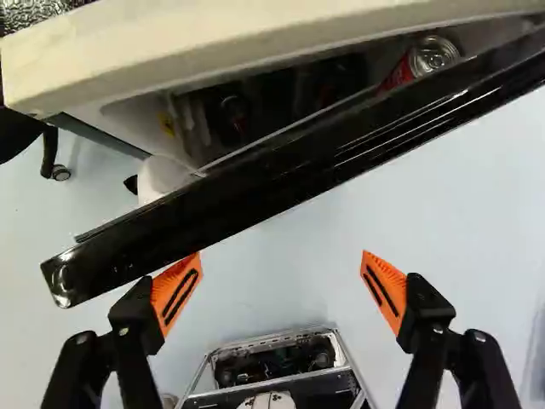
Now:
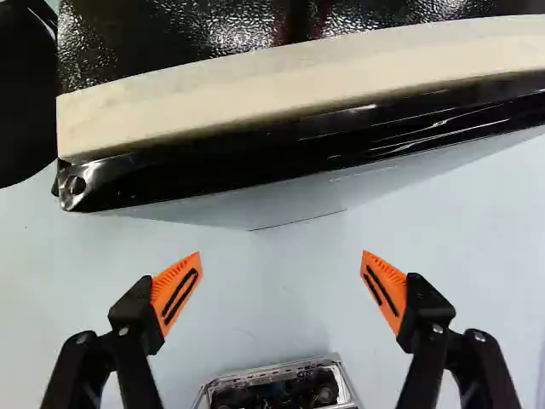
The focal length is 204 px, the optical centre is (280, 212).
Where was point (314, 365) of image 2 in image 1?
[312, 333]
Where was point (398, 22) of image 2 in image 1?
out of view
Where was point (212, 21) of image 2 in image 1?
out of view
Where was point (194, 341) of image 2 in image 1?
[196, 313]
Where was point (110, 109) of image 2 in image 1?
[55, 41]
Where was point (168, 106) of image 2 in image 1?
[117, 31]
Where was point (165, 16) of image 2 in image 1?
out of view
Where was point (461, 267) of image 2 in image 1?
[459, 239]
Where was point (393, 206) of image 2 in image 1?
[393, 178]
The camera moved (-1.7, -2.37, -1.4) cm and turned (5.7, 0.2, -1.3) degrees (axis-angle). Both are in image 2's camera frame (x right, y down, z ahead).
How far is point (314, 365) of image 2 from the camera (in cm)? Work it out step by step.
Match in image 1: (312, 333)
Lens distortion: small
Without the rotation = (312, 333) rotated by (-5.7, -0.2, 1.3) degrees = (310, 363)
Shift in x = 310 - 314 = -4 px, too small to triangulate
Depth ≈ 80.5 cm
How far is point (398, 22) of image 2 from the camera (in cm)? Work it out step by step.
Match in image 1: out of view, so can't triangulate
Depth ≈ 15.3 cm
